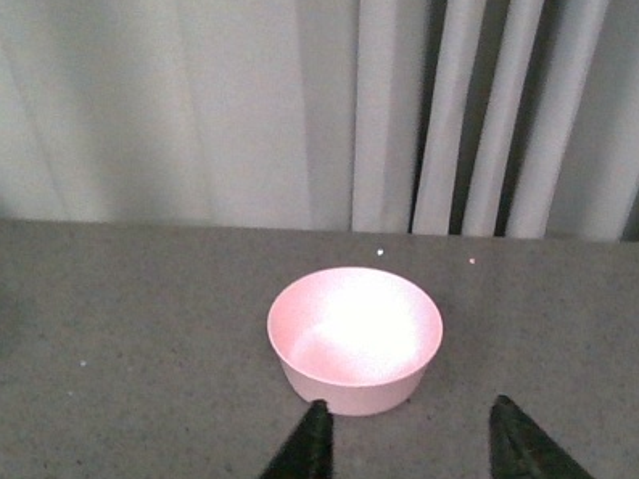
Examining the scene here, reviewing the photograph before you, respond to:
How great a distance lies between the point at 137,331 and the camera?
0.50 m

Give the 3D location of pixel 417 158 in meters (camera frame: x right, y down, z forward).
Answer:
(0.089, -0.073, 0.579)

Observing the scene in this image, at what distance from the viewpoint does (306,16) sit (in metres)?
0.50

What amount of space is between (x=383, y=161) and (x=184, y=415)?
0.27m

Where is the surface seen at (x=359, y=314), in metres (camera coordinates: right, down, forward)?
(0.031, 0.058, 0.491)

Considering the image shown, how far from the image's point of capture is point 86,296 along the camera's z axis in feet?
1.77

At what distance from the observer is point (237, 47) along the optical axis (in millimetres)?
523

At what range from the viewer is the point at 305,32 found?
0.51 meters

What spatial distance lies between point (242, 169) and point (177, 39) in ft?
0.41

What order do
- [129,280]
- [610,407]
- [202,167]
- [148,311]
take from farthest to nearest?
1. [202,167]
2. [129,280]
3. [148,311]
4. [610,407]

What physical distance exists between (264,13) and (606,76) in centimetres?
28.3

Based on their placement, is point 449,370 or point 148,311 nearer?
point 449,370

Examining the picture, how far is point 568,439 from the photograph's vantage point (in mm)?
406

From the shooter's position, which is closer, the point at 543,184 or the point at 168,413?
the point at 168,413

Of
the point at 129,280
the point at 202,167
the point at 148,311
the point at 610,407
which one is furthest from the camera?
the point at 202,167

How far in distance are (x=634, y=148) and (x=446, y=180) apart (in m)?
0.17

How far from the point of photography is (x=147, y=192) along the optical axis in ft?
2.07

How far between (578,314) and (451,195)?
0.507ft

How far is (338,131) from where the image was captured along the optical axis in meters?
0.56

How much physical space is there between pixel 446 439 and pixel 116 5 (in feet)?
1.36

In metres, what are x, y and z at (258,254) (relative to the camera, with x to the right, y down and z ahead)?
(-0.055, 0.014, 0.587)

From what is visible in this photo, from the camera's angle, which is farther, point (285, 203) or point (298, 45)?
point (285, 203)

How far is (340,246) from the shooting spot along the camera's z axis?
0.60m
